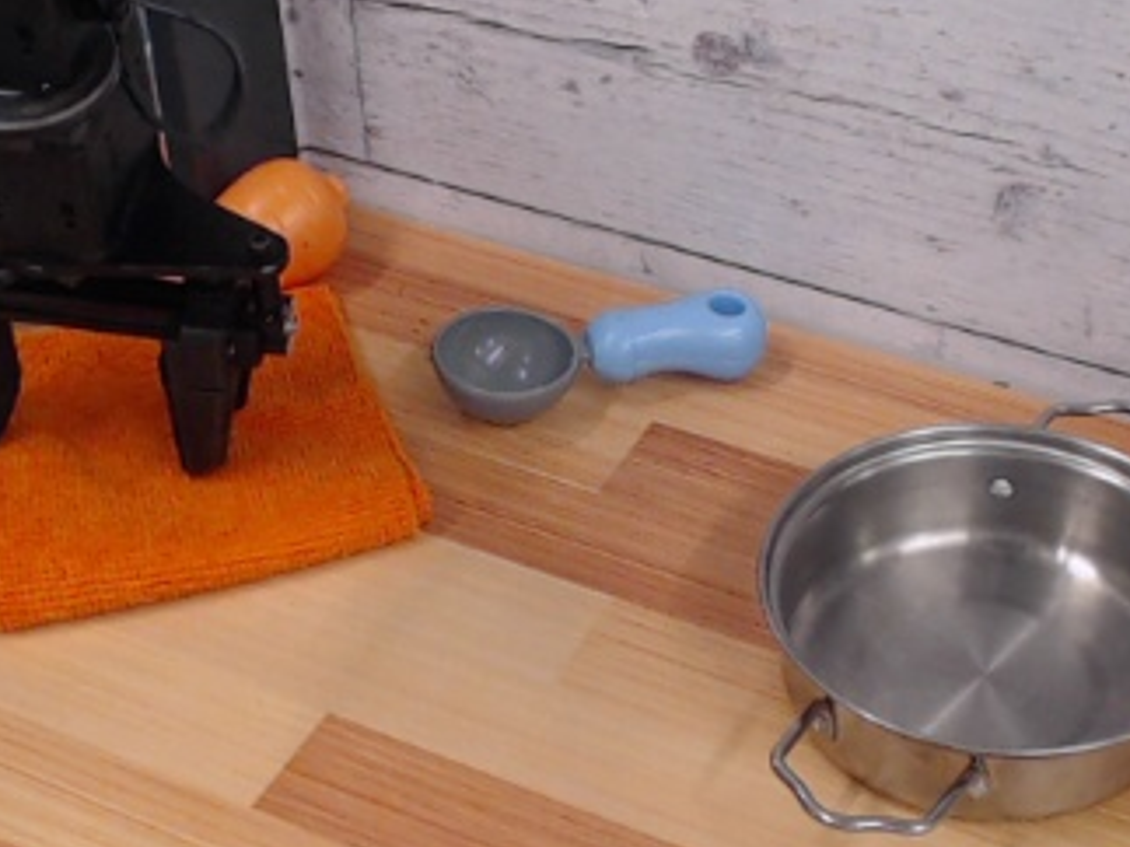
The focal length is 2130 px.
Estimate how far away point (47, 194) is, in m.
0.443
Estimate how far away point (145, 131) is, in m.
0.471
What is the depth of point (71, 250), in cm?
45.6
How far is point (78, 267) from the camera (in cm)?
46.0
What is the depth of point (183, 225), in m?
0.469
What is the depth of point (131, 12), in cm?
42.1
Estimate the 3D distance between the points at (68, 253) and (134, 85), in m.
0.039
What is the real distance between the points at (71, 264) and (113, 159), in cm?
2.5
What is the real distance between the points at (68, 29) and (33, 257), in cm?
6.3
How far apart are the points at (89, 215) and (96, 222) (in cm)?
0.3
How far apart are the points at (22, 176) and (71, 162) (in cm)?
1.3
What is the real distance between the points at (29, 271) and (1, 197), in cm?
1.9
